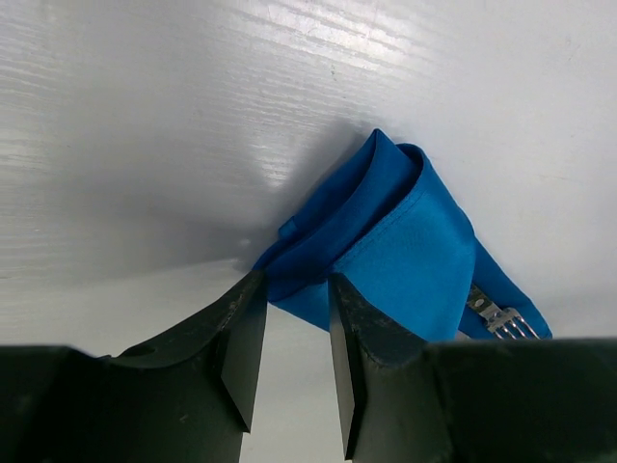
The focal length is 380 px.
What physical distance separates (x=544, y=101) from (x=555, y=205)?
0.081 m

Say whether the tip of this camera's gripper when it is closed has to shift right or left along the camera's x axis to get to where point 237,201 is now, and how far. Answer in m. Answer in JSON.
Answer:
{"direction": "left", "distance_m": 0.022}

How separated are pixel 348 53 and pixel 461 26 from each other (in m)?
0.049

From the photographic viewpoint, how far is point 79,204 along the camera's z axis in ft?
0.392

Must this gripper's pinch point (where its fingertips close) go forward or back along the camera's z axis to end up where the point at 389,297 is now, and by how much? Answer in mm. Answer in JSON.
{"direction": "forward", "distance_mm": 24}

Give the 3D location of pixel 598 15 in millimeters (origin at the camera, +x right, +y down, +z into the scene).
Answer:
(128, -98, 167)

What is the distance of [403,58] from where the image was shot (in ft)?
0.455

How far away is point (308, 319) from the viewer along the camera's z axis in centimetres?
16.6

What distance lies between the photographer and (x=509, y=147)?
188 millimetres

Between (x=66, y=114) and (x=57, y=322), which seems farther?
(x=57, y=322)

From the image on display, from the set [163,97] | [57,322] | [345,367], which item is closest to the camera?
[345,367]

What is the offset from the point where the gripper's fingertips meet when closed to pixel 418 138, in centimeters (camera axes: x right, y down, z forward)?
(5.2, -5.9, 1.2)

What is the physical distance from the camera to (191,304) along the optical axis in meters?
0.158

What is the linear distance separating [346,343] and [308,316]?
8.2 centimetres

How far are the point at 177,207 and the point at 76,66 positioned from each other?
5.1cm

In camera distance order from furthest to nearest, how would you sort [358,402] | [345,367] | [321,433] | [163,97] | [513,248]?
[321,433]
[513,248]
[163,97]
[345,367]
[358,402]

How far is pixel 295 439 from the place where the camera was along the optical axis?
25.1 cm

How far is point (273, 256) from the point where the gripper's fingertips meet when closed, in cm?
1.4

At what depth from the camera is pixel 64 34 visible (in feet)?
0.316

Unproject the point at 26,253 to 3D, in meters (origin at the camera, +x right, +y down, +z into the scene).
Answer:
(-0.092, 0.005, 0.120)

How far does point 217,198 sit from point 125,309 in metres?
0.057

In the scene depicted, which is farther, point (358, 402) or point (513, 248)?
point (513, 248)

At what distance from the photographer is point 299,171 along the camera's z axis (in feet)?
0.479

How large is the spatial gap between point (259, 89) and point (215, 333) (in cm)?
8.1

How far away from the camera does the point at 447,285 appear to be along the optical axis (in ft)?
0.601

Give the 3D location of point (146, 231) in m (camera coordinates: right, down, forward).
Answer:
(-0.059, -0.002, 0.133)

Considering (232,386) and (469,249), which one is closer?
(232,386)
